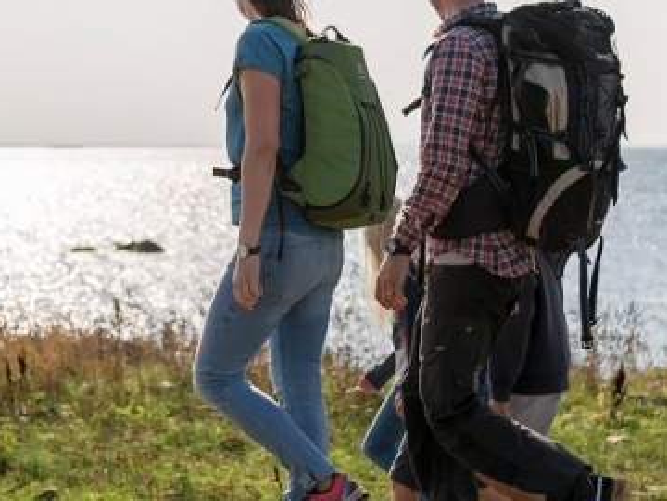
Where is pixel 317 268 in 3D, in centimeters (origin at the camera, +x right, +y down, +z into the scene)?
(-6, 6, 579)

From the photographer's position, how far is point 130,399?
471 inches

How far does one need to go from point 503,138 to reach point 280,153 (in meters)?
0.80

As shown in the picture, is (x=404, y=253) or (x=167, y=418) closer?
(x=404, y=253)

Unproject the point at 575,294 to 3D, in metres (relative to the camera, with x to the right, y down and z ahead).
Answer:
(4.28, 0.77, 28.36)

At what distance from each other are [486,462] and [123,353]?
363 inches

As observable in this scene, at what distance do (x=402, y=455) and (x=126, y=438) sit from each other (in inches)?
187

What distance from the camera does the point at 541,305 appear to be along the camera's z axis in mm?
6133

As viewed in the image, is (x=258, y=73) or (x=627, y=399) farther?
(x=627, y=399)

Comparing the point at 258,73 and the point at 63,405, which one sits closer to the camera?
the point at 258,73

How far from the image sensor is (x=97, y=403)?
11806 millimetres

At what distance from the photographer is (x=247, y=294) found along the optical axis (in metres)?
5.63

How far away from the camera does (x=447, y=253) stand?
5683 millimetres

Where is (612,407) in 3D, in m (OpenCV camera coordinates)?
(2.11, 1.18, 12.15)

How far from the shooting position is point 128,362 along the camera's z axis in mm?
14247

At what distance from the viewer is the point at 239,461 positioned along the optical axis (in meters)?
10.5

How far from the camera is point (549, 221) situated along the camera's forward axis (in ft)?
18.2

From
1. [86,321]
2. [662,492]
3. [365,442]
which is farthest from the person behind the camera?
[86,321]

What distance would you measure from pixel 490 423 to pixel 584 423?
21.0ft

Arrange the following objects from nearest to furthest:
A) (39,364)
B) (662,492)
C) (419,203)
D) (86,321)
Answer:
(419,203), (662,492), (39,364), (86,321)

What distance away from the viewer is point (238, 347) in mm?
5845

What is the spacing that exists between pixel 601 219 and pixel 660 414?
22.3 feet

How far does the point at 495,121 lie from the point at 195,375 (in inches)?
58.6
